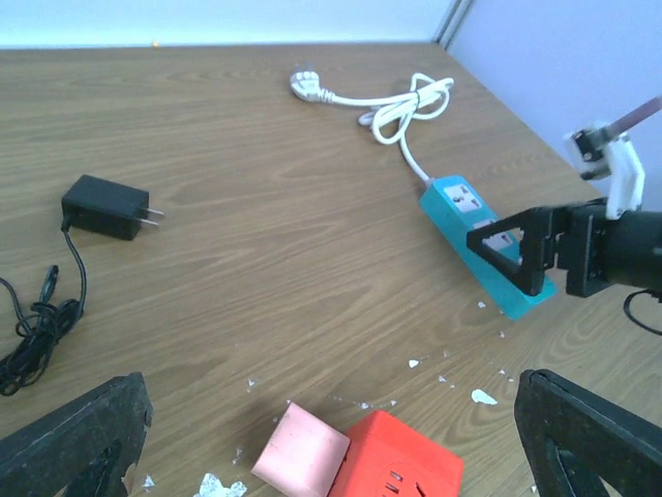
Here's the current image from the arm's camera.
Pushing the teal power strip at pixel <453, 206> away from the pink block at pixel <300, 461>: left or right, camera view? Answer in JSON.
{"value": "right"}
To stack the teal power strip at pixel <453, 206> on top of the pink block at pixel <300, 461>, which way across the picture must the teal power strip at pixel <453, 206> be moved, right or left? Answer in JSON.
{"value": "left"}
